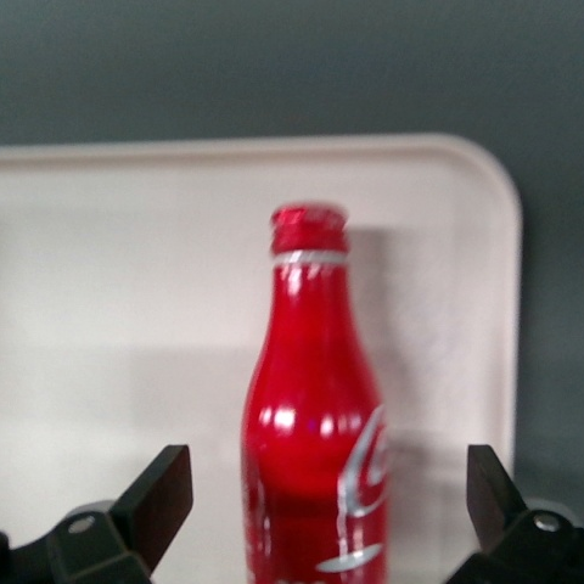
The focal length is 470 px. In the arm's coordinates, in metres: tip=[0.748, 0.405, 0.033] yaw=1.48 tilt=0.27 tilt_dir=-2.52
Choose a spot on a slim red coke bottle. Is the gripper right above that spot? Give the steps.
Slim red coke bottle: pixel (313, 415)
Where the gripper would land: (329, 447)
Offset right in the image ≈ -0.006 m
Offset up in the image ≈ 0.011 m
Image right, in the arm's axes = (cos(yaw), sin(yaw)) = (cos(1.48), sin(1.48)) = (0.091, 0.996)
Image up, in the arm's axes = (-sin(yaw), cos(yaw)) = (-0.996, 0.091)
Move = offset right × image right + offset up × image up = -0.006 × (0.091, 0.996) + 0.011 × (-0.996, 0.091) = (-0.012, -0.005) m
Goal = tip + move = (0.748, 0.405) + (-0.012, -0.005) = (0.736, 0.400) m
Distance to move = √((-0.012)² + (-0.005)²) = 0.013 m
Lined up (within 0.02 m)? 0.013 < 0.02, so yes
